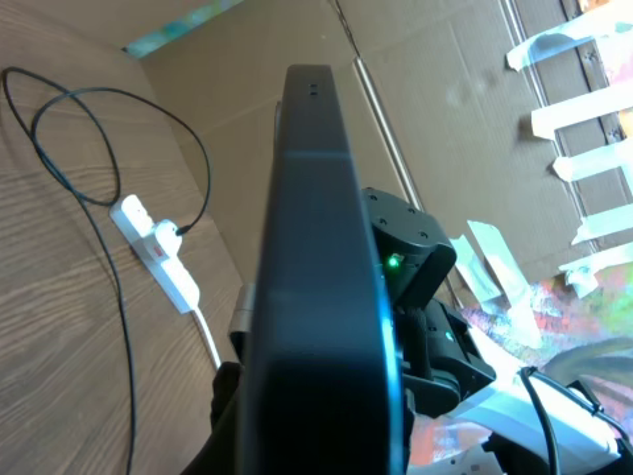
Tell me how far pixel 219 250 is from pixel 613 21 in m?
0.915

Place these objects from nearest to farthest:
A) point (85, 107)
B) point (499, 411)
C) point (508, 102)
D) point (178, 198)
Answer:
point (499, 411) < point (85, 107) < point (178, 198) < point (508, 102)

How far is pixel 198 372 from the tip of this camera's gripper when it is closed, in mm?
618

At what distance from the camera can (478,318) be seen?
102.0 cm

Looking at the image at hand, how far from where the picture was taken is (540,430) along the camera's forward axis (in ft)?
1.203

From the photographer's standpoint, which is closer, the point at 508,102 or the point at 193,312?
the point at 193,312

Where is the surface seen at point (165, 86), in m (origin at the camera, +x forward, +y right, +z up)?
(0.947, -0.344, 0.344)

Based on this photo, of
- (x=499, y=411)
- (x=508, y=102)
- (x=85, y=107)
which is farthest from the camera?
(x=508, y=102)

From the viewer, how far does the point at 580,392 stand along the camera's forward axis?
41.6 centimetres

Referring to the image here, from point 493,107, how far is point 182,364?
78.3cm

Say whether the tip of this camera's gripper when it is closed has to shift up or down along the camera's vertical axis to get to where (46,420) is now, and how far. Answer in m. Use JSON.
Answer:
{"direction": "down", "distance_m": 0.135}

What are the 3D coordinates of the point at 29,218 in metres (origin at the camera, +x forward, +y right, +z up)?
(0.444, -0.317, 0.021)

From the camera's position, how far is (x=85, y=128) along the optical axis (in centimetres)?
61.9

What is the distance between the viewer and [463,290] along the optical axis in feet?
3.290

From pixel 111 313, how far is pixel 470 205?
0.757 metres

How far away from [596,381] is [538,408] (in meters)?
0.856

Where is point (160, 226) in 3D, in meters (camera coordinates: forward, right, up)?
(0.619, -0.233, 0.017)

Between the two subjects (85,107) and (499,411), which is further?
(85,107)

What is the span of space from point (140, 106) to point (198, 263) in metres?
0.343

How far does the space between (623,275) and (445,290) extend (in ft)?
1.230

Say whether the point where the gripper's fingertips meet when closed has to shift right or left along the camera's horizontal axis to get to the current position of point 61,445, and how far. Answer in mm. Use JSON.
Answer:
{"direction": "left", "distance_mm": 228}

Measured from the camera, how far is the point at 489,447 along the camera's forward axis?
18.04 inches

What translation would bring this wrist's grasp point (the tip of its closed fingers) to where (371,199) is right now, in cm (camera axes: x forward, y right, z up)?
(16.9, 4.2, 5.7)

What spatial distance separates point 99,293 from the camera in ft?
1.664

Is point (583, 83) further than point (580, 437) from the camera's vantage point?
Yes

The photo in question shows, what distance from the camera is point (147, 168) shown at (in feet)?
2.519

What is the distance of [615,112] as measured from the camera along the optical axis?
2.990ft
